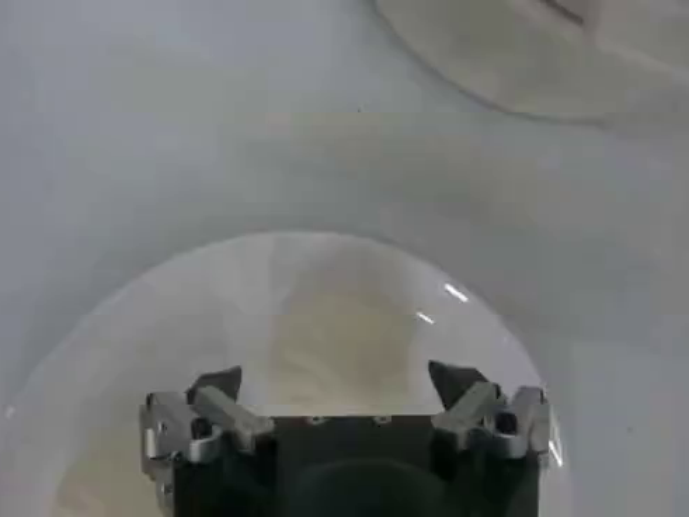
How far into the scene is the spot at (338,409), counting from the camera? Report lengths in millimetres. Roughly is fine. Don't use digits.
Two hundred fifty-three millimetres
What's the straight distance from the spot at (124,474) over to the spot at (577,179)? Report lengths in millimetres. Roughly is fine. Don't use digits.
Three hundred nineteen millimetres
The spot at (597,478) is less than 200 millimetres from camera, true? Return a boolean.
False
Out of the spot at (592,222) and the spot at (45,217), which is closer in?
The spot at (45,217)
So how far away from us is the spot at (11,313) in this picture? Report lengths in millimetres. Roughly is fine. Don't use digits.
Two hundred twenty-three millimetres
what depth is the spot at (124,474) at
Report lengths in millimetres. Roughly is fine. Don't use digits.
Two hundred twenty-three millimetres
